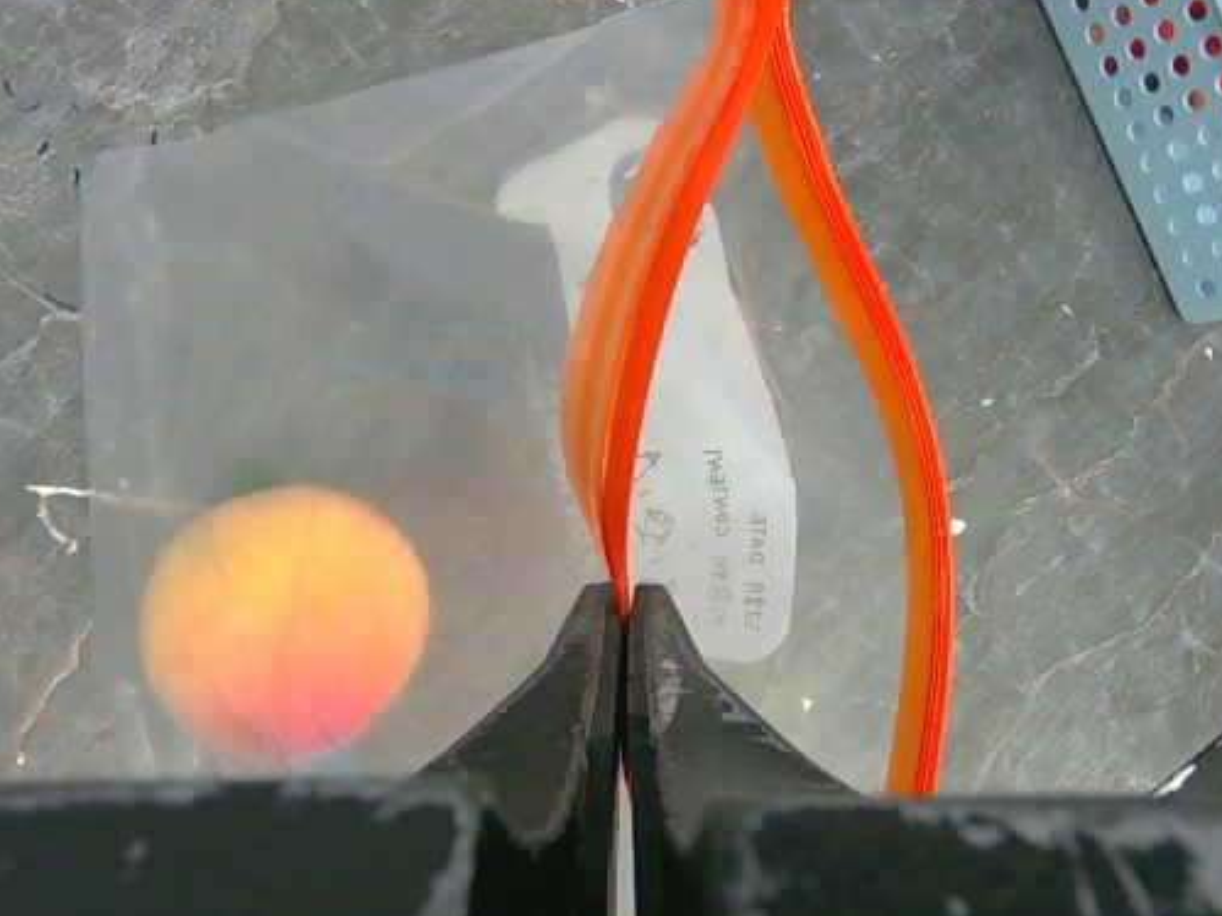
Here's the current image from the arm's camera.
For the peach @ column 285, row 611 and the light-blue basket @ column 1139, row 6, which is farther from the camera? It would be the light-blue basket.
